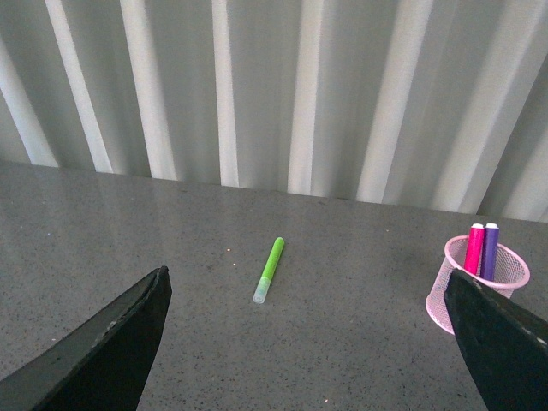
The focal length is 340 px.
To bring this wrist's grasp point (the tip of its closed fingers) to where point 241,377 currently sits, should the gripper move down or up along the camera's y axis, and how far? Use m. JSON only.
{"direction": "down", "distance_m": 0.156}

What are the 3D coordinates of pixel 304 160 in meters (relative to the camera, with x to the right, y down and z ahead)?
(0.059, -0.097, 0.664)

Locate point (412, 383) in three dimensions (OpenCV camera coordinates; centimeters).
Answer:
(14.9, 18.6, 36.5)

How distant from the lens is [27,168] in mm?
764

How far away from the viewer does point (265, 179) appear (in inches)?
29.00

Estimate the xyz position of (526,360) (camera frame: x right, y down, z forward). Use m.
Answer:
(0.053, 0.032, 0.071)

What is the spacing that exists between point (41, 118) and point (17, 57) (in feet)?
0.386

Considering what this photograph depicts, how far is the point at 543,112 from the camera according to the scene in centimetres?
58.4

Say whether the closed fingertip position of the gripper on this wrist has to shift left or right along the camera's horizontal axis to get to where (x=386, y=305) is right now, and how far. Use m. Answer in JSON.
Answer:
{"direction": "right", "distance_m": 0.143}

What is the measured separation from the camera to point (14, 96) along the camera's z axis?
67.0 centimetres

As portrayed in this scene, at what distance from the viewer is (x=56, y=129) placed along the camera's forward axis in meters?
0.737

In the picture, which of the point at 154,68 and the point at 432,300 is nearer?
the point at 432,300

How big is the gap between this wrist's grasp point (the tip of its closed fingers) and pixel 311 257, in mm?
442

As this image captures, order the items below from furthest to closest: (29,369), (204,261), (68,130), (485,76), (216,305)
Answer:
(68,130) → (485,76) → (204,261) → (216,305) → (29,369)

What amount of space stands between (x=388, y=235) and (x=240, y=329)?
322 millimetres

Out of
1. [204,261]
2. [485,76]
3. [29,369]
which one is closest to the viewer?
[29,369]

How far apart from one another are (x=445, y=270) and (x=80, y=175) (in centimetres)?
72.8

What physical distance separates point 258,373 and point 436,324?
0.238 metres

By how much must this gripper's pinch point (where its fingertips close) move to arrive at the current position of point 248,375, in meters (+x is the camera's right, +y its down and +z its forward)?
(-0.036, 0.155, 0.263)

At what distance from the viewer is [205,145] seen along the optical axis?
0.720 meters

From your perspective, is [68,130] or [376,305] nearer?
[376,305]

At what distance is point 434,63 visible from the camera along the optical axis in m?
0.554

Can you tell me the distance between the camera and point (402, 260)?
540 mm

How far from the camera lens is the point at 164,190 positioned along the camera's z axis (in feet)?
2.301

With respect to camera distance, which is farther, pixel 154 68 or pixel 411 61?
pixel 154 68

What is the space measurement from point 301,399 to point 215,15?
54.9 cm

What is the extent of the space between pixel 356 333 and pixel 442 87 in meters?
0.449
